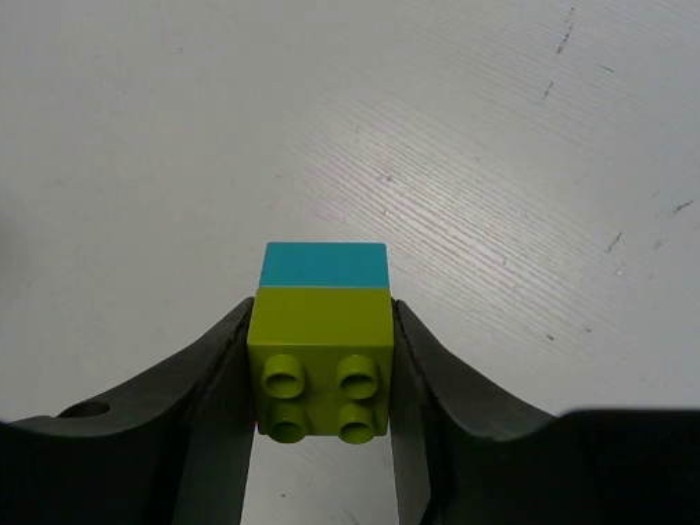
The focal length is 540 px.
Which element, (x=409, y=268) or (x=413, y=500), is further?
(x=409, y=268)

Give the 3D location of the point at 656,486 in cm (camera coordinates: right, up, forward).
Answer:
(1.8, -1.3, 3.1)

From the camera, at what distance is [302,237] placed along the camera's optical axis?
0.361 meters

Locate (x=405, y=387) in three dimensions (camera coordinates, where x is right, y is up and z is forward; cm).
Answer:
(1.0, -2.3, 9.9)

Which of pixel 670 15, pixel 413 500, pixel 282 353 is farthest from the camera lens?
pixel 670 15

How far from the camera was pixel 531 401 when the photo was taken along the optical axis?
0.321m

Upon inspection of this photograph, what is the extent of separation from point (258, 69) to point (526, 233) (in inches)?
8.56

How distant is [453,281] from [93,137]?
28.6cm

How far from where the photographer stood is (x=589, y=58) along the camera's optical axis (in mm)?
341

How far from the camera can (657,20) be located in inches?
13.23

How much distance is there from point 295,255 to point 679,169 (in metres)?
0.287

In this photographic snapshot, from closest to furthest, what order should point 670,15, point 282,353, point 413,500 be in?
point 413,500 → point 282,353 → point 670,15

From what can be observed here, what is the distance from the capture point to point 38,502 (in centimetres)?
4.6

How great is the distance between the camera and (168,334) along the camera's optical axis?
1.216 feet

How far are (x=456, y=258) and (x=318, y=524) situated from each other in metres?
0.185

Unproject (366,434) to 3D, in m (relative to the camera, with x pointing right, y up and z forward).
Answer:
(0.004, -0.040, 0.128)

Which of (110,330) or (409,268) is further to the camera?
(110,330)

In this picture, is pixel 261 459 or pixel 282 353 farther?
pixel 261 459

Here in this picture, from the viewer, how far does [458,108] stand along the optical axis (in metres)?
0.353

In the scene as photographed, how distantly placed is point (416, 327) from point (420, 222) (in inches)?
9.06

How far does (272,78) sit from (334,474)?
269 mm

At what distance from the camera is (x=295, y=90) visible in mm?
377

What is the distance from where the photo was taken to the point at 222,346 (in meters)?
0.108
